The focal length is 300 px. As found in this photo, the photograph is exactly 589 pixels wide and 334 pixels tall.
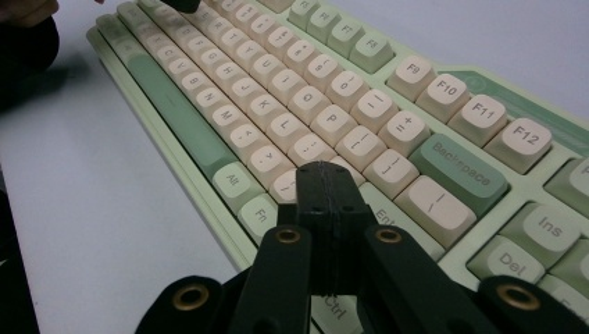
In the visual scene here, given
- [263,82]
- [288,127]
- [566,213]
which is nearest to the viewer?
[566,213]

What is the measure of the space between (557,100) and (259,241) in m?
0.183

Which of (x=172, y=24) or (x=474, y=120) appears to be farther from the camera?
(x=172, y=24)

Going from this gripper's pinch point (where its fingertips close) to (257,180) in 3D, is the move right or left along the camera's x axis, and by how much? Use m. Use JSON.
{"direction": "left", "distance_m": 0.026}

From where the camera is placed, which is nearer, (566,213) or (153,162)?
(566,213)

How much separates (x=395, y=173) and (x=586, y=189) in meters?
0.067

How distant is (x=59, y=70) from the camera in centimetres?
25.9

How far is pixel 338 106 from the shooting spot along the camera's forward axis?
0.507ft

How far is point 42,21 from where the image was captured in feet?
0.723

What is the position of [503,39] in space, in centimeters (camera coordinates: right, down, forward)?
(13.9, -8.4, 19.9)

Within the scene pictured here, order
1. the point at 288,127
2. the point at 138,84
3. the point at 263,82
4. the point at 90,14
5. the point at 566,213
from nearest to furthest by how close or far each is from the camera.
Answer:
the point at 566,213, the point at 288,127, the point at 263,82, the point at 138,84, the point at 90,14

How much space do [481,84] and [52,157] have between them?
26.9 cm

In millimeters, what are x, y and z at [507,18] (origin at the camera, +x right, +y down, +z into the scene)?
(149, -103, 209)

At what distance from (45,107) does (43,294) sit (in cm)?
15.3

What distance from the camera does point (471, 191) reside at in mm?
119

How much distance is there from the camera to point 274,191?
13.7cm

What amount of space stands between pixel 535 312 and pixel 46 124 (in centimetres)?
29.2

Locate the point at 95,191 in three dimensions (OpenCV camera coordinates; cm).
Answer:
(-12.3, 1.5, 18.6)

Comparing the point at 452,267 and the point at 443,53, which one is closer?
the point at 452,267

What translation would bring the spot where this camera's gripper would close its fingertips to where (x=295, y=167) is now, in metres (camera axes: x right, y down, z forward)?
(-0.008, -0.006, 0.033)

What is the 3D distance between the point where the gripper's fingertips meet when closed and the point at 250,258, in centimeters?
4.2

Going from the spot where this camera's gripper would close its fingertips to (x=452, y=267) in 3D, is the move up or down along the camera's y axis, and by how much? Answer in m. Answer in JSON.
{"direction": "down", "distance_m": 0.032}

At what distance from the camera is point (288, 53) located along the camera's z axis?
177 mm

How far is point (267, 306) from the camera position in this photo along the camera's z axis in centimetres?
4.8

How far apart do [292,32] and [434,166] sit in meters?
0.115

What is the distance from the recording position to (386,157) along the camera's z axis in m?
0.135

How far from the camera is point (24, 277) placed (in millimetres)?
168
